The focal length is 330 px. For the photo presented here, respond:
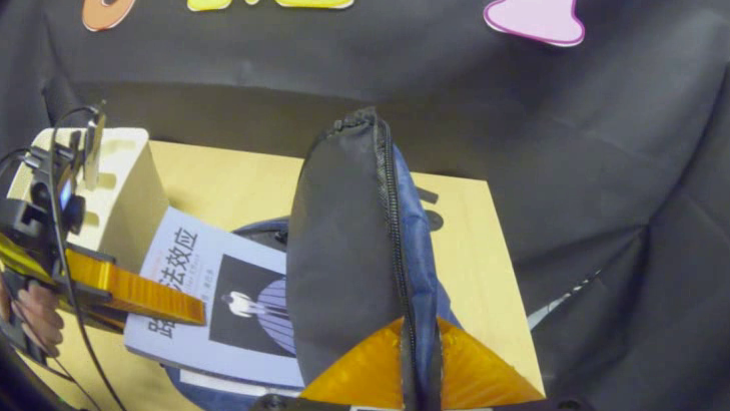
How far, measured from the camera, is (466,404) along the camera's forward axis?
76mm

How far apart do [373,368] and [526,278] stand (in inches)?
34.84

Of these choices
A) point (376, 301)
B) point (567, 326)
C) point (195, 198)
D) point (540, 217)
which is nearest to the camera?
point (376, 301)

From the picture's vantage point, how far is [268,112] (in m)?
0.63

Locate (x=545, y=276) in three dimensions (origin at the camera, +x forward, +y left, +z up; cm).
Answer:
(81.1, -50.2, -22.8)

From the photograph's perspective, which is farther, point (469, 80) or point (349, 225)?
point (469, 80)

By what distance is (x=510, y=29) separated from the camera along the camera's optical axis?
41.8 cm

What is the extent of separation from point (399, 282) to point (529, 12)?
1.678 feet

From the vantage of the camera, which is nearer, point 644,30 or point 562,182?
point 644,30

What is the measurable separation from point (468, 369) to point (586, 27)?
592 mm

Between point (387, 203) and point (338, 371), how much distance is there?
83mm

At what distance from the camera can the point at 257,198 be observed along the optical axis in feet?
2.06

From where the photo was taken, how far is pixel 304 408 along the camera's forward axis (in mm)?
72

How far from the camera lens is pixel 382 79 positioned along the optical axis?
541mm

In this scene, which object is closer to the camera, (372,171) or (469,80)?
(372,171)

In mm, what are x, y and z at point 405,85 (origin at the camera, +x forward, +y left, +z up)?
(542, -65, 239)

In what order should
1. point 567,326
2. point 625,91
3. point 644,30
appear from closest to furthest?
point 644,30
point 625,91
point 567,326

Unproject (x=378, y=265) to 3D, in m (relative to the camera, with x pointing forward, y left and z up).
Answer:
(0.147, -0.006, -0.030)

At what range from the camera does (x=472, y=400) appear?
7.7cm

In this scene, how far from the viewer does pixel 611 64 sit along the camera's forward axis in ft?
1.36

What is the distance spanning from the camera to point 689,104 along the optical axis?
1.284 ft

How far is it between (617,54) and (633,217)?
438 mm

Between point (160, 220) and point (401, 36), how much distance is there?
0.53m
